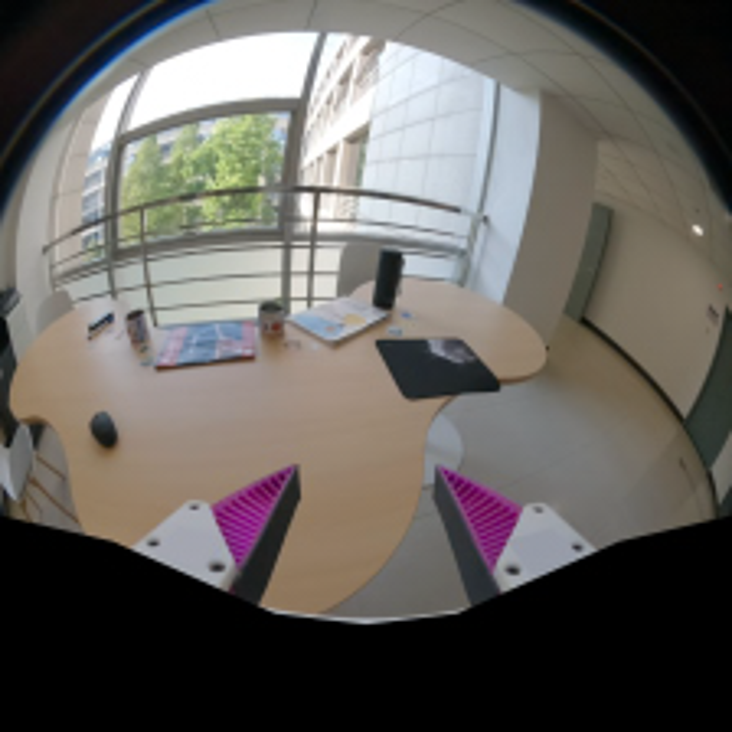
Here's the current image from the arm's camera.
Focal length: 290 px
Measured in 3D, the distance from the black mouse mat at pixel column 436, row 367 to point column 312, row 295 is sixty-two inches.
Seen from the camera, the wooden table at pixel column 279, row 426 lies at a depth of twenty inches.
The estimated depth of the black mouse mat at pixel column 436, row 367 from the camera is twenty-nine inches.
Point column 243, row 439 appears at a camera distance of eighteen inches.
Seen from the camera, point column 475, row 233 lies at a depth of eighty-four inches.
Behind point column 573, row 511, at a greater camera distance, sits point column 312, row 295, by thirty-eight inches.
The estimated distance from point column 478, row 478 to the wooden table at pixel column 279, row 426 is forty-eight inches.
